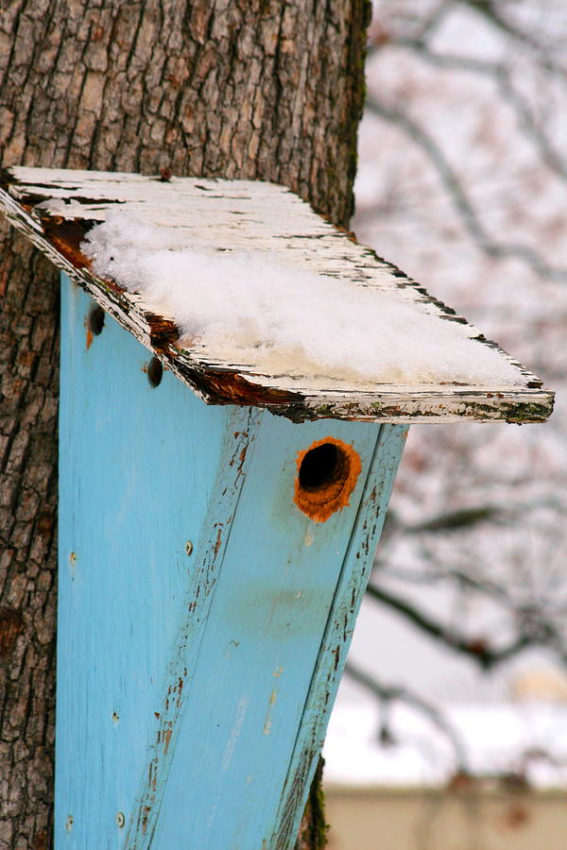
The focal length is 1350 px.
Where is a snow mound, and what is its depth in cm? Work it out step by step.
Pixel: (285, 312)
Edges: (81, 247), (520, 383)
Size in the image = sqrt((520 - 81)**2 + (383 - 247)**2) = 460 px
True size ~ 27.0 cm
Distance from the camera = focal length * true size / size in the image = 1350 * 27.0 / 460 = 79.2 cm
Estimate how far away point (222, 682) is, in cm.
84.9
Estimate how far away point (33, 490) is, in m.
0.996
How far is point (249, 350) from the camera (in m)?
0.745
